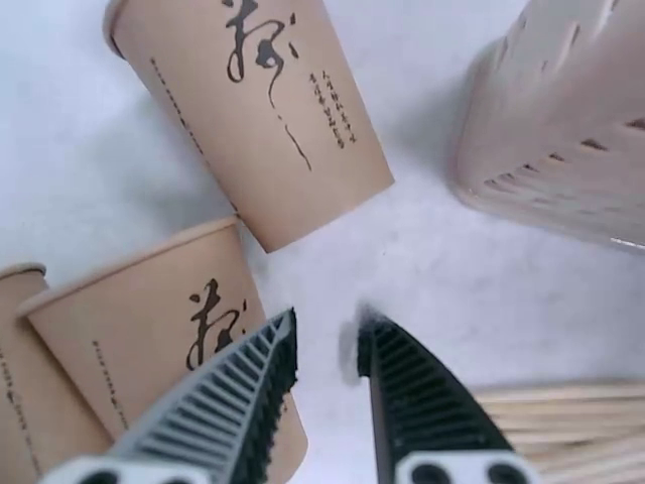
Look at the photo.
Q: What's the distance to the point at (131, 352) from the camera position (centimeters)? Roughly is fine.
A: 12 cm
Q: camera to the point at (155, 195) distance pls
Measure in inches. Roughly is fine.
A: 8 in
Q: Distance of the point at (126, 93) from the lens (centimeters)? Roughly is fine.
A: 19 cm
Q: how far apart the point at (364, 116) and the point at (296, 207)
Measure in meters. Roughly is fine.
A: 0.04 m
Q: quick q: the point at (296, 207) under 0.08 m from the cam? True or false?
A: False
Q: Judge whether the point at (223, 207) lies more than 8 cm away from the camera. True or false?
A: True
